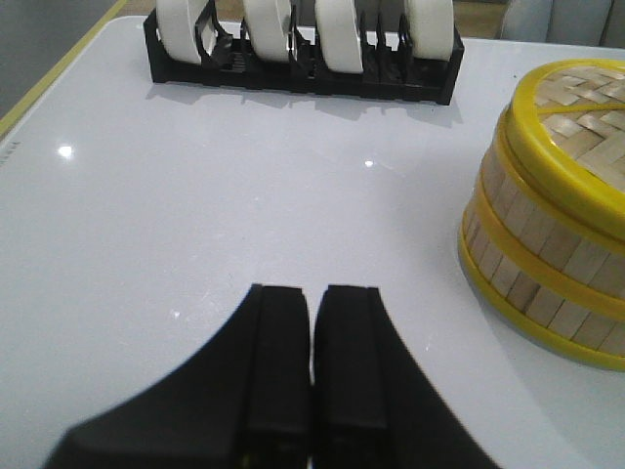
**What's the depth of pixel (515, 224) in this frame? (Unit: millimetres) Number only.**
355

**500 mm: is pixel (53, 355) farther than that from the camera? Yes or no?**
No.

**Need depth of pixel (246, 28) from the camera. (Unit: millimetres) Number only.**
638

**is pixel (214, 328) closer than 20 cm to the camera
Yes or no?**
No.

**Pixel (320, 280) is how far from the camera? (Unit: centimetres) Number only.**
41.9

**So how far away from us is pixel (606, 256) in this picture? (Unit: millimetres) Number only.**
305

